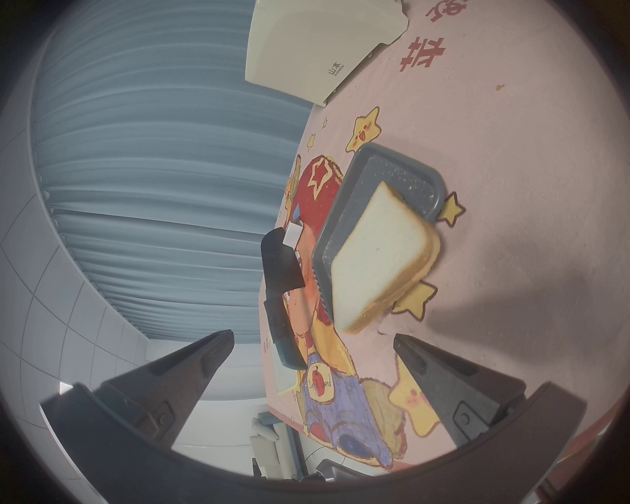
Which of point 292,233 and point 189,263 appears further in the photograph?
point 189,263

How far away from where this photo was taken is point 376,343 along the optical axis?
0.123 m

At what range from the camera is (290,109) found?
66.6 centimetres

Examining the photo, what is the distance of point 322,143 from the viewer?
0.265m

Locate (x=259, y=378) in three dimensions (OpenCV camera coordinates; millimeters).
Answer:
(-1164, 2658, 2958)

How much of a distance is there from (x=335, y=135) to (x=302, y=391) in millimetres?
428

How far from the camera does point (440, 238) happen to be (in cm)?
8.6

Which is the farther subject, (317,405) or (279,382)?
(279,382)

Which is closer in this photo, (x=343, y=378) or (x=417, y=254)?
(x=417, y=254)

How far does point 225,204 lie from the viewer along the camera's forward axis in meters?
0.980

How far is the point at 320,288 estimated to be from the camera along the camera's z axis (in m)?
0.194

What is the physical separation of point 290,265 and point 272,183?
83.0cm

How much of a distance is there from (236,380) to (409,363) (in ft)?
13.276

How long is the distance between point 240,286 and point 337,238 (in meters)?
1.705

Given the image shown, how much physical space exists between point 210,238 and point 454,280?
1.315m

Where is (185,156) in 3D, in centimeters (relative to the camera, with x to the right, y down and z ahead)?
(-68.4, -50.7, 69.3)

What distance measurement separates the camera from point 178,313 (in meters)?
1.818

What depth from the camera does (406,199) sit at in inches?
4.08

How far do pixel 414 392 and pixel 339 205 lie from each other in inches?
6.96

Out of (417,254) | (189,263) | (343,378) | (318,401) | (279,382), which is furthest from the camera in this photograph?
(189,263)

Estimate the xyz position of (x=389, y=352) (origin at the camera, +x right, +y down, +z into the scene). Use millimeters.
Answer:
(56, 75, 110)

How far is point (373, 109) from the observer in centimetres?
14.3

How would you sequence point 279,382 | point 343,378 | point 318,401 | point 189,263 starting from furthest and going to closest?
point 189,263, point 279,382, point 318,401, point 343,378
